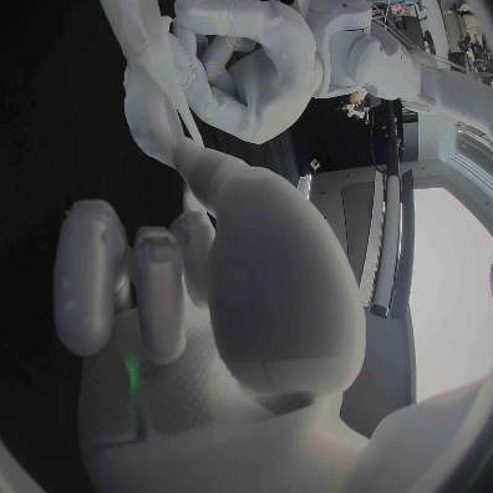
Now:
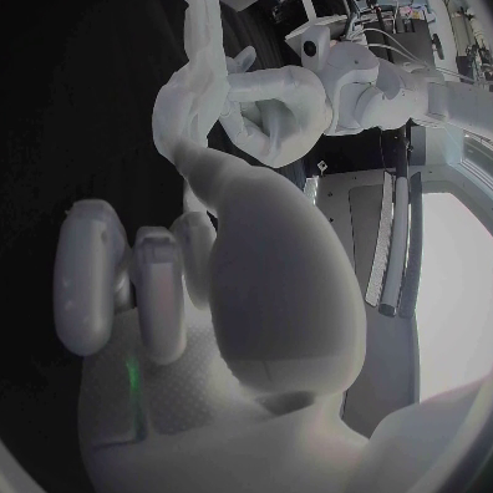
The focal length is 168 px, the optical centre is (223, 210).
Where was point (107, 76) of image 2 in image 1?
[95, 81]
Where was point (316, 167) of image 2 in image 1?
[309, 166]
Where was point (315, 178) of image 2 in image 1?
[308, 177]
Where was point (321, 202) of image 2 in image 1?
[315, 200]
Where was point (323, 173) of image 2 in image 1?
[315, 171]
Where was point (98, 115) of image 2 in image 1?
[86, 120]
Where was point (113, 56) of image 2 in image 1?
[101, 60]
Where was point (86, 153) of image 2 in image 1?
[74, 159]
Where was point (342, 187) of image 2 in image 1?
[335, 185]
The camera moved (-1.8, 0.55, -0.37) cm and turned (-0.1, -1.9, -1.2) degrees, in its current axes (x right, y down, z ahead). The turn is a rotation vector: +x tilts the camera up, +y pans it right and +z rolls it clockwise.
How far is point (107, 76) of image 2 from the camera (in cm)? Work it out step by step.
Match in image 1: (95, 81)
Lens distortion: too large to triangulate
Depth ≈ 40.7 cm
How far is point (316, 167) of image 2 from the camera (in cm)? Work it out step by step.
Match in image 1: (309, 166)
Lens distortion: too large to triangulate
Depth ≈ 235.1 cm
